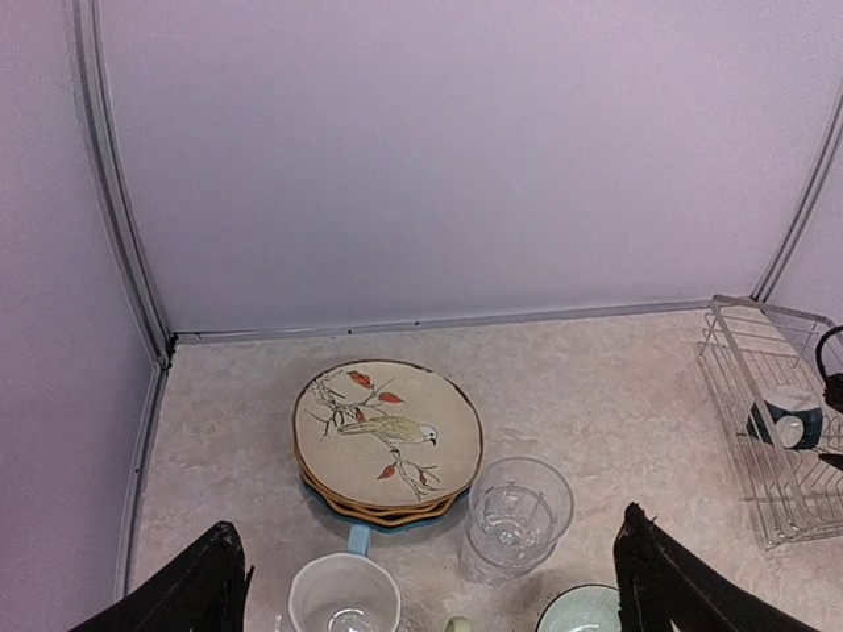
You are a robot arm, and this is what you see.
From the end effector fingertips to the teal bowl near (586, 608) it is 38.4 cm.
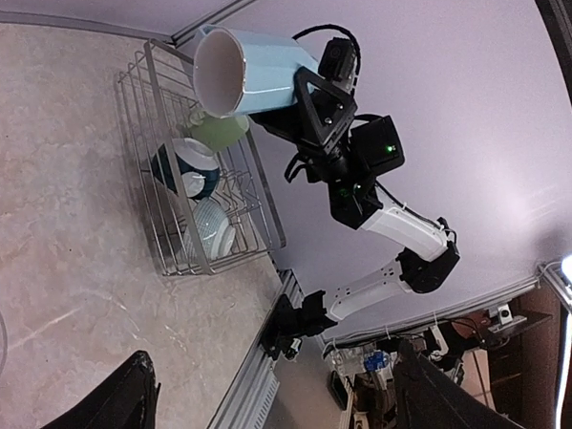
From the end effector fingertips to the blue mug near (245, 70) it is 22.7 cm.
